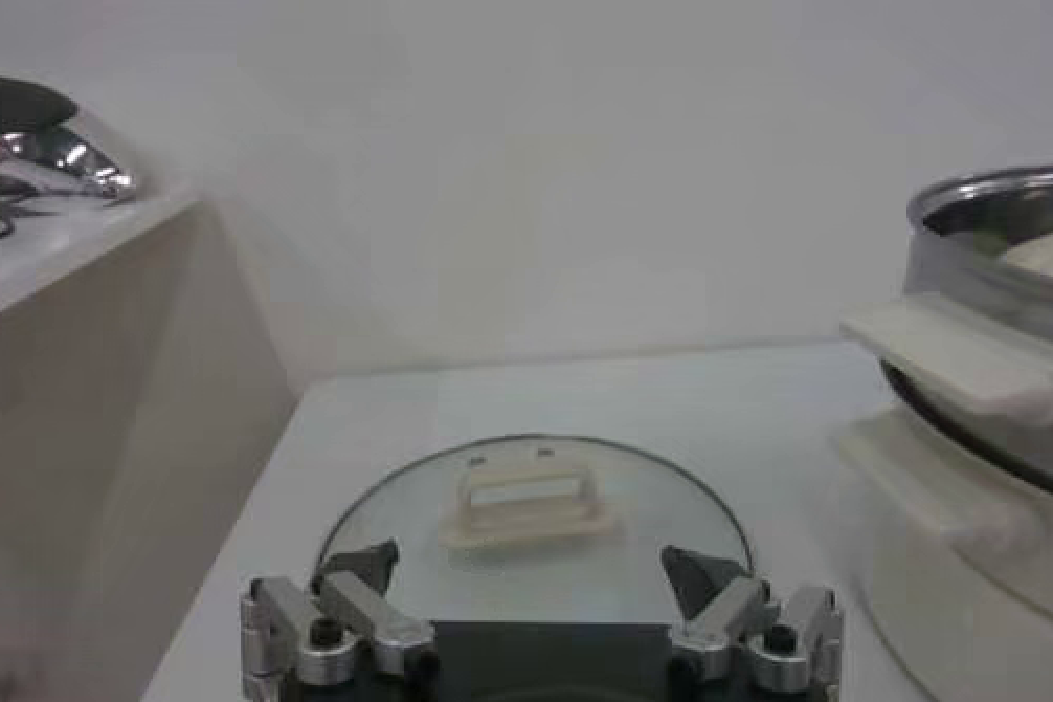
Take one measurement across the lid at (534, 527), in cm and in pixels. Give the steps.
Physical size ≈ 28.1 cm
Edges: (338, 524), (742, 531)
Size in the image = √((742 - 338)² + (531 - 524)²) = 404 px
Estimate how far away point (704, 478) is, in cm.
51.6
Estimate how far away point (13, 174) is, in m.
0.550
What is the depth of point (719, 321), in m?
0.699
